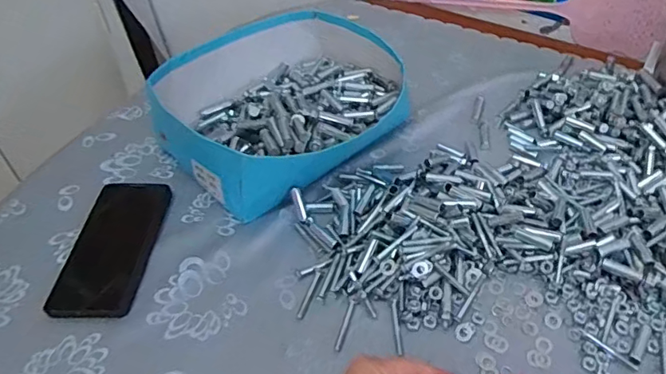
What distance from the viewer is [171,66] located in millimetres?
673

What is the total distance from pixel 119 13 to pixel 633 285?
1.27 metres

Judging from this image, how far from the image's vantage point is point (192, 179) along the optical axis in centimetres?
64.7

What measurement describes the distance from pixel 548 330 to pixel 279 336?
260 mm

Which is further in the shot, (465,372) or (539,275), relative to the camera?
(539,275)

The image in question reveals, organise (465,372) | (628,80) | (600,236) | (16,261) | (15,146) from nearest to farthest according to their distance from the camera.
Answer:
(465,372)
(600,236)
(16,261)
(628,80)
(15,146)

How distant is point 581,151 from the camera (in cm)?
63.9

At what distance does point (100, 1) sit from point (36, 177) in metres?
0.81

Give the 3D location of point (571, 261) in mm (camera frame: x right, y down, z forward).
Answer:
(249, 78, 517)

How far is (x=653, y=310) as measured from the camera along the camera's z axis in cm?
48.7

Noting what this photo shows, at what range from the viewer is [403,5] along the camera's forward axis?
981 millimetres

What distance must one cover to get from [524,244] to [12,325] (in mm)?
502

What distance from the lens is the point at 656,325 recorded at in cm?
47.8

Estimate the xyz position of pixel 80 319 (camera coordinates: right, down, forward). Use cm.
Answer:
(-23.5, 12.5, 53.4)

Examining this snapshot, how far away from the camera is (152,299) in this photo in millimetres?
544

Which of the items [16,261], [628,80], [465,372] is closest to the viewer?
[465,372]

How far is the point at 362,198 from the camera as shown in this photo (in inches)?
23.32

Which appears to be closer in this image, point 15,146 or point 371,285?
point 371,285

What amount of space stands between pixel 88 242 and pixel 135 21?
0.88 m

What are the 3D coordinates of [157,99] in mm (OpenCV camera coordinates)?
(-208, -107, 661)

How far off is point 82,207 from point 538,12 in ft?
2.45

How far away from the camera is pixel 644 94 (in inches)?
25.61

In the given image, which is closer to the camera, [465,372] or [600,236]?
[465,372]
